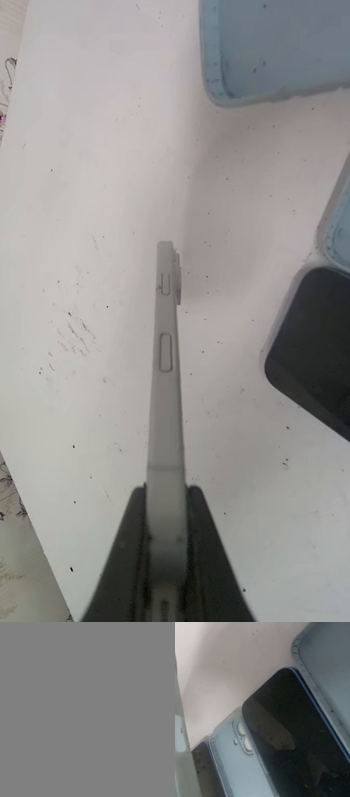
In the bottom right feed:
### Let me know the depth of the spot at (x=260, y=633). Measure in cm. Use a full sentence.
From the viewpoint of this photo, the spot at (x=260, y=633) is 21 centimeters away.

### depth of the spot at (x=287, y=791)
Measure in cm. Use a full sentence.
The spot at (x=287, y=791) has a depth from the camera of 20 centimeters.

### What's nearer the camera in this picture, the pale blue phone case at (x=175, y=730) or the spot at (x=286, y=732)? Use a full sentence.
In the comparison between the pale blue phone case at (x=175, y=730) and the spot at (x=286, y=732), the closer to the camera is the pale blue phone case at (x=175, y=730).

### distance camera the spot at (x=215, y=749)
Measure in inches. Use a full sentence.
In camera coordinates, the spot at (x=215, y=749) has a depth of 10 inches.

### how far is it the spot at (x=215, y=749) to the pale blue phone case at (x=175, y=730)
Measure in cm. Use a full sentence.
The Euclidean distance from the spot at (x=215, y=749) to the pale blue phone case at (x=175, y=730) measures 17 centimeters.

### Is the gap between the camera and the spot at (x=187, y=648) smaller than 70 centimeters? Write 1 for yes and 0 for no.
1

